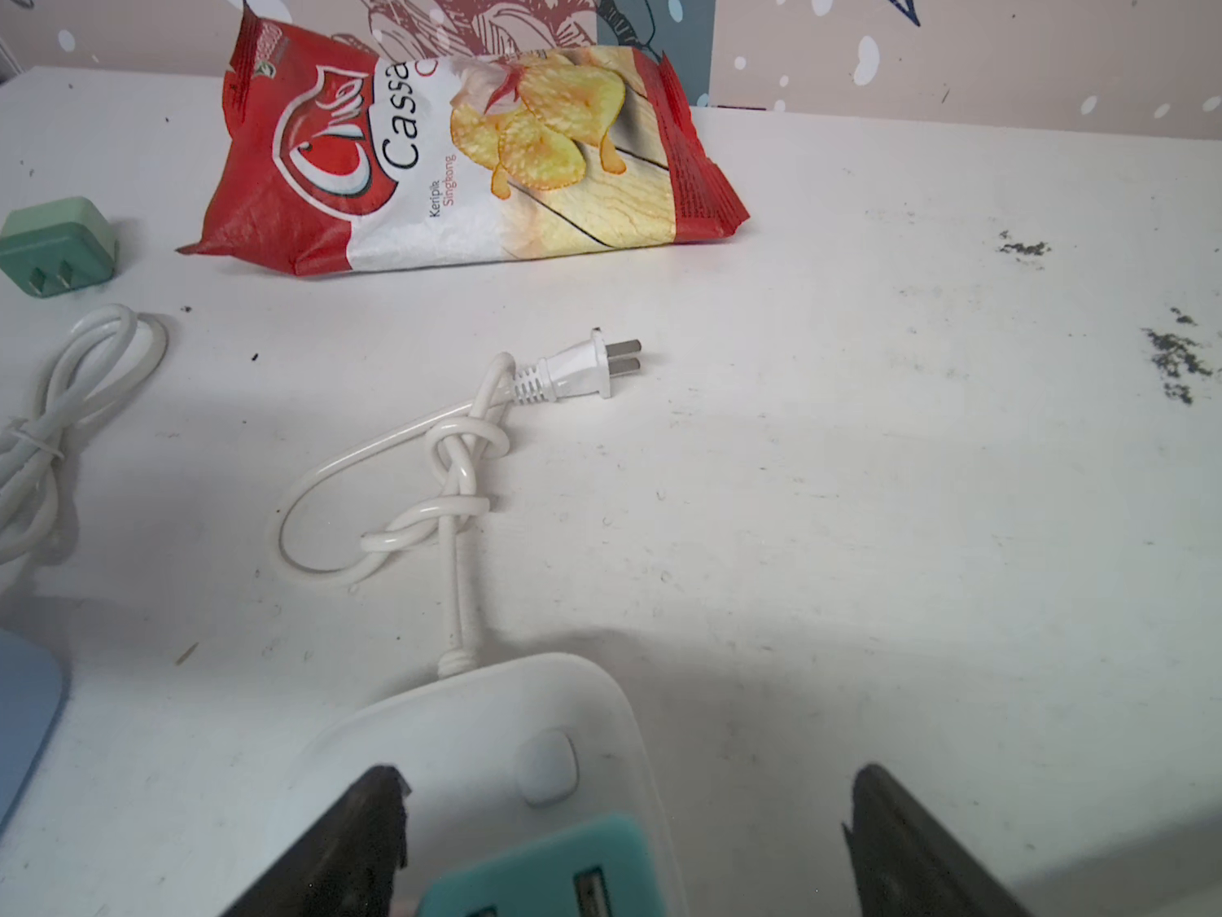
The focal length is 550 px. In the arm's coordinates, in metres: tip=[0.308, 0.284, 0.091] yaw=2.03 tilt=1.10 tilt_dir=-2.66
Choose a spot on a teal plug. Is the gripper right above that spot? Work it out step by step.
Teal plug: pixel (549, 895)
Going straight down, the gripper lands at: (621, 797)
Gap right in the image ≈ -0.012 m
Gap up in the image ≈ -0.014 m
Image right, in the arm's axes = (cos(yaw), sin(yaw)) = (cos(2.03), sin(2.03)) = (-0.443, 0.896)
Image up, in the arm's axes = (-sin(yaw), cos(yaw)) = (-0.896, -0.443)
Move = gap right × image right + gap up × image up = -0.012 × (-0.443, 0.896) + (-0.014) × (-0.896, -0.443) = (0.018, -0.005) m
Goal = tip + move = (0.308, 0.284) + (0.018, -0.005) = (0.326, 0.279) m
Length of the move = √(0.018² + (-0.005)²) = 0.019 m
Lined up (within 0.02 m)? 0.019 < 0.02, so yes
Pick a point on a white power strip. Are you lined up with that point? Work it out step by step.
White power strip: pixel (491, 734)
Going straight down, the gripper lands at: (621, 797)
Gap right in the image ≈ -0.038 m
Gap up in the image ≈ 0.021 m
Image right, in the arm's axes = (cos(yaw), sin(yaw)) = (cos(2.03), sin(2.03)) = (-0.443, 0.896)
Image up, in the arm's axes = (-sin(yaw), cos(yaw)) = (-0.896, -0.443)
Move = gap right × image right + gap up × image up = -0.038 × (-0.443, 0.896) + 0.021 × (-0.896, -0.443) = (-0.002, -0.043) m
Goal = tip + move = (0.308, 0.284) + (-0.002, -0.043) = (0.306, 0.241) m
Length of the move = √((-0.002)² + (-0.043)²) = 0.043 m
Lined up (within 0.02 m)? 0.043 ≥ 0.02, so no
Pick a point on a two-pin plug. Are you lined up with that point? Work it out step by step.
Two-pin plug: pixel (582, 366)
Going straight down, the gripper lands at: (621, 797)
Gap right in the image ≈ -0.020 m
Gap up in the image ≈ 0.165 m
Image right, in the arm's axes = (cos(yaw), sin(yaw)) = (cos(2.03), sin(2.03)) = (-0.443, 0.896)
Image up, in the arm's axes = (-sin(yaw), cos(yaw)) = (-0.896, -0.443)
Move = gap right × image right + gap up × image up = -0.020 × (-0.443, 0.896) + 0.165 × (-0.896, -0.443) = (-0.139, -0.091) m
Goal = tip + move = (0.308, 0.284) + (-0.139, -0.091) = (0.169, 0.193) m
Length of the move = √((-0.139)² + (-0.091)²) = 0.166 m
Lined up (within 0.02 m)? 0.166 ≥ 0.02, so no
